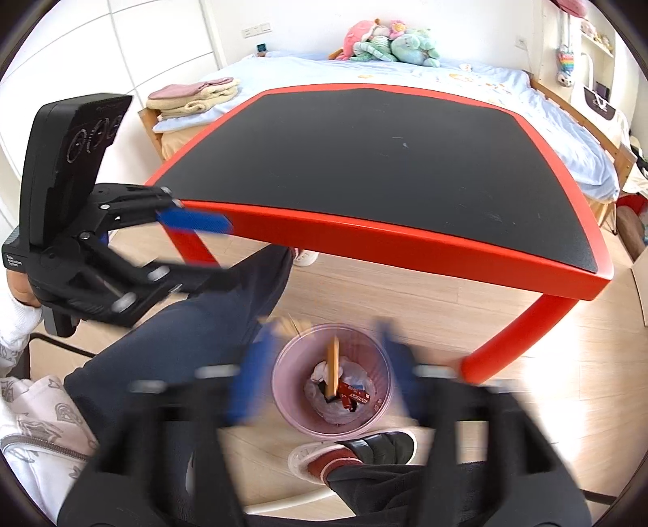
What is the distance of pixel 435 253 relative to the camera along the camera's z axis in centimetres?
20.5

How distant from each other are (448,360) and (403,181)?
1.680ft

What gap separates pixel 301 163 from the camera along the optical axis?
0.952 ft

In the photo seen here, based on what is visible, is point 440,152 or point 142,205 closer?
point 142,205

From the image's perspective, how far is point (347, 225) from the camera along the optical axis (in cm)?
21.8

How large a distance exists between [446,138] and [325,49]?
157.2 cm

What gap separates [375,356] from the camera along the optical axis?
437 mm

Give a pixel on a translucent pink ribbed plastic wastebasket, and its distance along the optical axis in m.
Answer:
[284, 389], 0.413 m

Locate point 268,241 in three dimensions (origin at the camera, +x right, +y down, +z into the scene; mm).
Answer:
(-61, -25, 272)

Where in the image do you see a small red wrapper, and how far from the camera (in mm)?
(354, 394), 512 mm

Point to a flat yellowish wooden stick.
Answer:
(333,365)

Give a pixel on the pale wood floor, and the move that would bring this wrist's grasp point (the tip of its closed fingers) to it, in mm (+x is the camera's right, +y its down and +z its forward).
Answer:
[425,300], offset (291, 70, 535)

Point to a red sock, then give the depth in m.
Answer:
(333, 461), 0.338 m

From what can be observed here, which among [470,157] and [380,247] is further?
[470,157]

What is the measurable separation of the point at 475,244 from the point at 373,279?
551mm

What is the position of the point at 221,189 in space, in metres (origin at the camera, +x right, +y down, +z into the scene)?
(-0.126, -0.091, 0.282)

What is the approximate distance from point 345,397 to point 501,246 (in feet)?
1.547

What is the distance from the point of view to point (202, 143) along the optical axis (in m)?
0.403

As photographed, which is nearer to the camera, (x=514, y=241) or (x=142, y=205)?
(x=142, y=205)

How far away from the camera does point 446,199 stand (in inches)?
8.74

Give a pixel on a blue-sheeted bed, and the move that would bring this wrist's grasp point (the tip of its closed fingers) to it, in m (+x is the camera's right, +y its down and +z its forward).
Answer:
(486, 85), offset (0.780, -0.885, 0.638)

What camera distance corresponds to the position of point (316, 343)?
47.4cm

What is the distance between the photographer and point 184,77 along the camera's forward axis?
1.214 m
